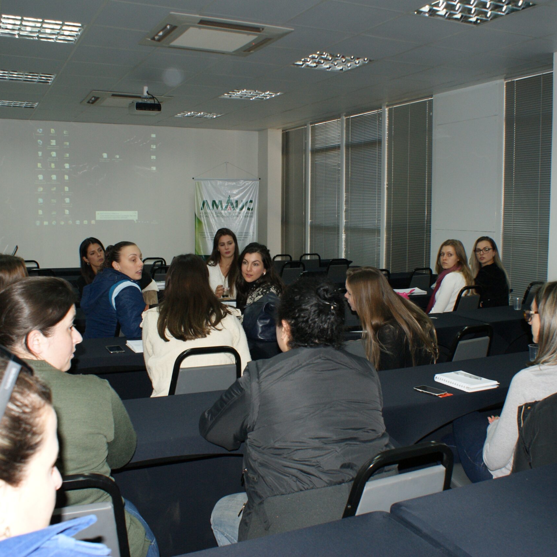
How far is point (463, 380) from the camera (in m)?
2.62
